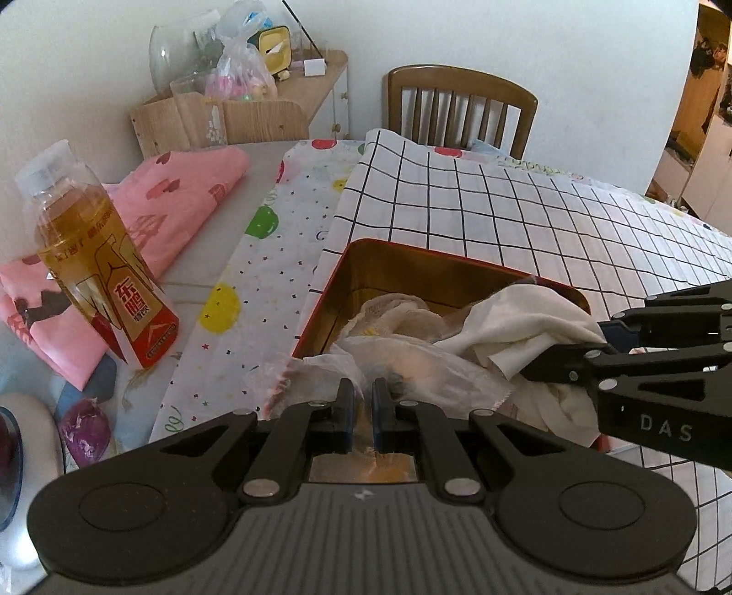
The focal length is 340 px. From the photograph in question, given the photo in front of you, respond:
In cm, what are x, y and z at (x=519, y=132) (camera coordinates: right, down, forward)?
(45.9, -50.8, 84.4)

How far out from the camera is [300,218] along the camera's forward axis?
14.21 inches

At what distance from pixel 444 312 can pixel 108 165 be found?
599 mm

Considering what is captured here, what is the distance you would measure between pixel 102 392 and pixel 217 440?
239 millimetres

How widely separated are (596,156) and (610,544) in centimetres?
140.3

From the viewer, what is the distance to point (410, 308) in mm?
225

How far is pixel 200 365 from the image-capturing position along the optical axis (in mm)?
242

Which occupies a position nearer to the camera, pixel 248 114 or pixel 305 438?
pixel 305 438

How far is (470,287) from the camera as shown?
0.246m

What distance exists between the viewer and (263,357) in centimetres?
25.1

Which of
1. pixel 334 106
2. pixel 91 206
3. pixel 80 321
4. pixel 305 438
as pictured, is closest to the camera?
pixel 305 438

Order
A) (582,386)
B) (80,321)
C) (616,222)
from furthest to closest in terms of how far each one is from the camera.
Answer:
(616,222)
(80,321)
(582,386)

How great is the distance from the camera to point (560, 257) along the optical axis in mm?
326

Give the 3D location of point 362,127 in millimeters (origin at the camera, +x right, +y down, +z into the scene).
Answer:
(-4, -598, 1047)

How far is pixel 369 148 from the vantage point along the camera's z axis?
399 mm

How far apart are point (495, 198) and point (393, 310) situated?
0.254 m

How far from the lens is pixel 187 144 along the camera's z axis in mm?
486

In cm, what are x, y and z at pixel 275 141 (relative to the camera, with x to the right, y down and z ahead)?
(-14.0, -26.1, 49.2)

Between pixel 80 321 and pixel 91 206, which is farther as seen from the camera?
pixel 80 321

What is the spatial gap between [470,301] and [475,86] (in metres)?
0.872

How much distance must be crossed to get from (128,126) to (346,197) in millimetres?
484

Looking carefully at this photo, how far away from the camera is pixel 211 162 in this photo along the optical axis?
39.4cm
